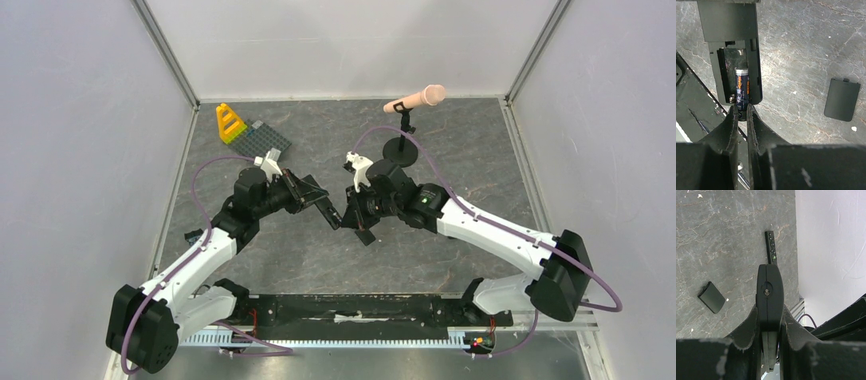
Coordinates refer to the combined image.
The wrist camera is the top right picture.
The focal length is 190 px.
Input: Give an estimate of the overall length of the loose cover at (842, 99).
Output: Maybe 0.060 meters.
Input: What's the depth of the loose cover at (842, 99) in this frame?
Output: Estimated at 0.263 meters.
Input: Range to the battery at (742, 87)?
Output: 0.141 meters from the camera.
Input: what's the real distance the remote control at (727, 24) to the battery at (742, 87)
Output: Close to 0.046 meters.
